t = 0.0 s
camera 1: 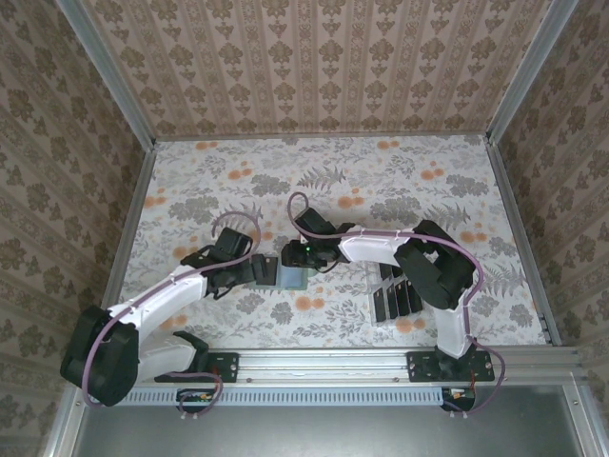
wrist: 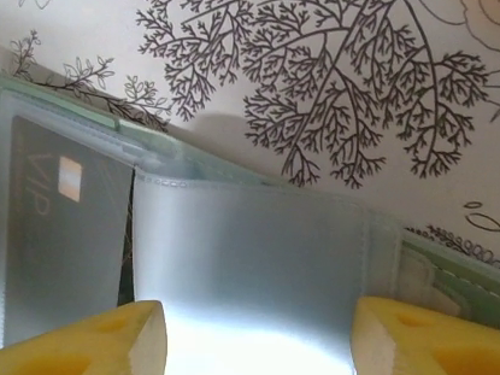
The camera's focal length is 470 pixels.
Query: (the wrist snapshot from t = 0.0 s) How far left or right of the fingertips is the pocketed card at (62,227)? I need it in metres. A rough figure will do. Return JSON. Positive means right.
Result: {"right_m": -0.06}
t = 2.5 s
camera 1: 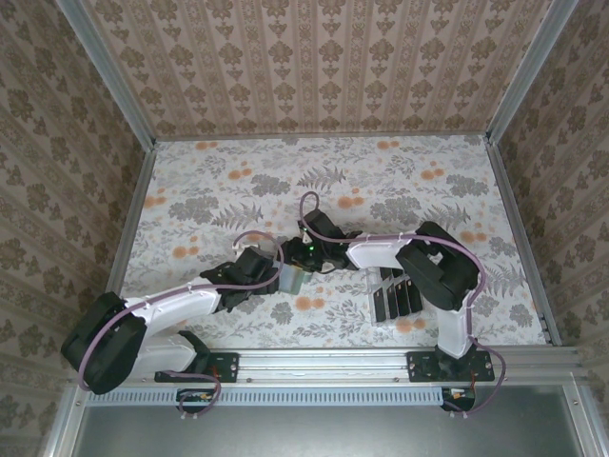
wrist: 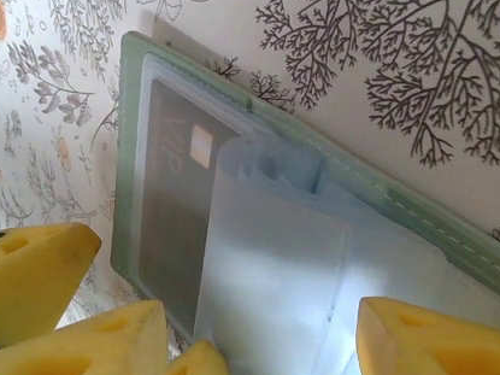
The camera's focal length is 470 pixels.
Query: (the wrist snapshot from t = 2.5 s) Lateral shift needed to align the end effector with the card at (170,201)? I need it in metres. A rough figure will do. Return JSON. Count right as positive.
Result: {"right_m": -0.03}
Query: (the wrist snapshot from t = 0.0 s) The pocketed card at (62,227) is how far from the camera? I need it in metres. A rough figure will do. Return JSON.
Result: {"estimate_m": 0.14}
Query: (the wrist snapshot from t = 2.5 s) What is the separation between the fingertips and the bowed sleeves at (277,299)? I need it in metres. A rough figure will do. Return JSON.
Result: {"estimate_m": 0.02}
